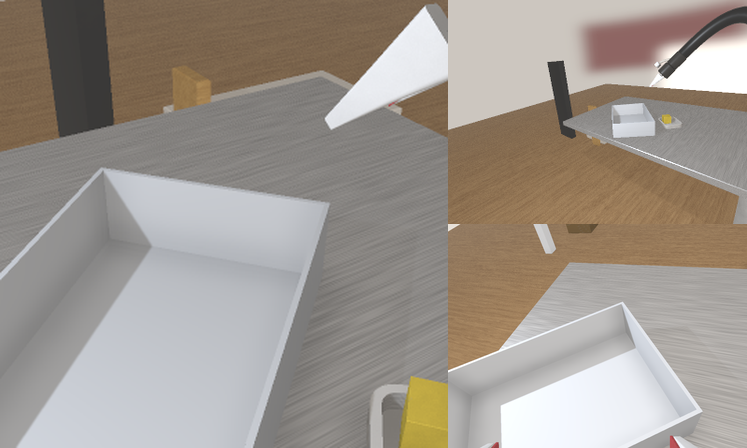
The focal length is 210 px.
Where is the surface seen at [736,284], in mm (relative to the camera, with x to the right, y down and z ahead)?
(304, -112, 443)

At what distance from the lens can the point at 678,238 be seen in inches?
92.60

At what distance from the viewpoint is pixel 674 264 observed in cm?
204.2

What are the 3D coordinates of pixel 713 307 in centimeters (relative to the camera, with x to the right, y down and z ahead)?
(23.6, -5.7, 41.5)

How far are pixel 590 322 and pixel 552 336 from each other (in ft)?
0.225

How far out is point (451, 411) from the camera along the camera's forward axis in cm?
33.1

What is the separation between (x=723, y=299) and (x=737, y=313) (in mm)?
46

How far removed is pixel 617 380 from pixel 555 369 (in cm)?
12.0

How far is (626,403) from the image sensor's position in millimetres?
322

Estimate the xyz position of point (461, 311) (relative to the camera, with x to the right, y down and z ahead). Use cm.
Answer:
(-141.6, -25.7, 225.5)

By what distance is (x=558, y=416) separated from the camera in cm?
33.2

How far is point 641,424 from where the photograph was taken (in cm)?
29.7

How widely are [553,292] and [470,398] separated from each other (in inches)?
12.29

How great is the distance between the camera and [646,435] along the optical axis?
21.7 cm

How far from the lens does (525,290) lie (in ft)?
7.462

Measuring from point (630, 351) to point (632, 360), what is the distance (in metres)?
0.019

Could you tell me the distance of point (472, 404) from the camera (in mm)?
382
